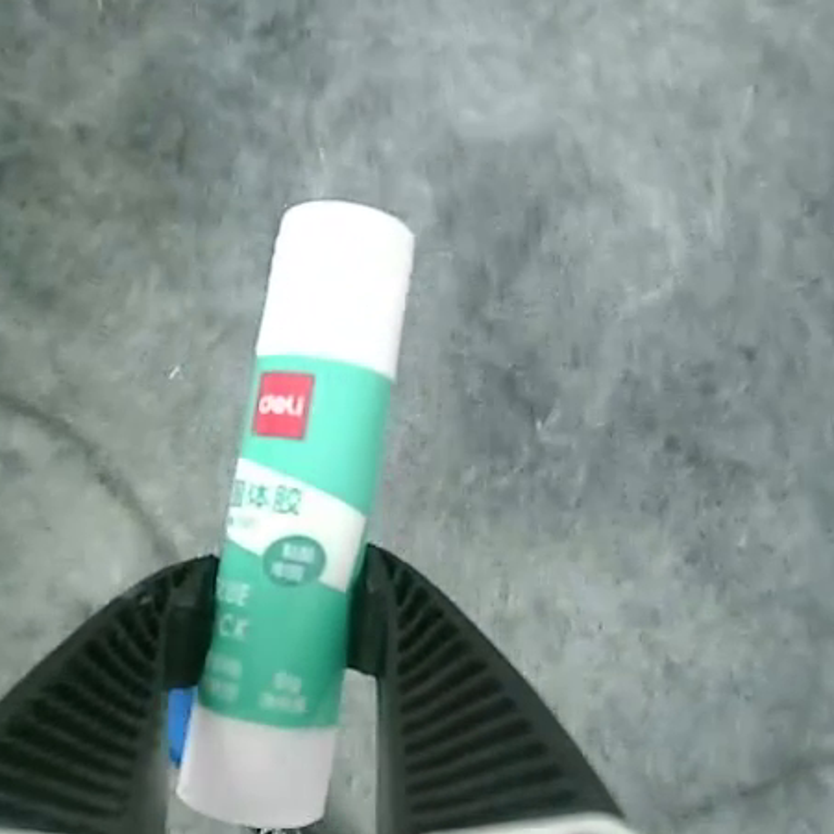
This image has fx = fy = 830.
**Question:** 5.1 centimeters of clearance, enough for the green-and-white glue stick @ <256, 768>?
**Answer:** Yes.

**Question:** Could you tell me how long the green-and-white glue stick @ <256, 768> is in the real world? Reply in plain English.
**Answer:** Roughly 9.3 centimeters at its longest.

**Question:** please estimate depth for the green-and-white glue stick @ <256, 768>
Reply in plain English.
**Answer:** Maybe 11.8 centimeters.

